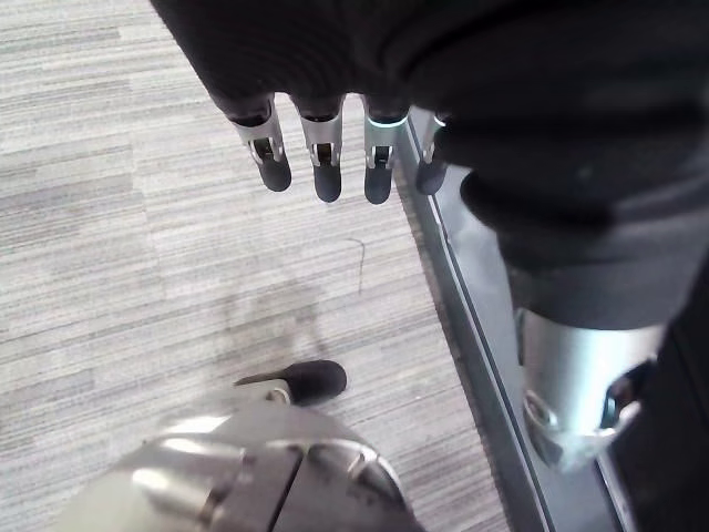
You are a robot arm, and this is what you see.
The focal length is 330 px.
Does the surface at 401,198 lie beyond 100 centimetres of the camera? no
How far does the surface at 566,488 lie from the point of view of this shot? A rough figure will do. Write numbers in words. forty-eight centimetres
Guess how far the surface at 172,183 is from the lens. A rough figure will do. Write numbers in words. fifty-nine centimetres
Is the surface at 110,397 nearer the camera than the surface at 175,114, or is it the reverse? the surface at 110,397
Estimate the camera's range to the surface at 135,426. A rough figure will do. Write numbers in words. fifty-one centimetres
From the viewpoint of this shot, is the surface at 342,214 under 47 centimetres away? no
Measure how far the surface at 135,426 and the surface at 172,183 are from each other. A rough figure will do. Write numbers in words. forty centimetres
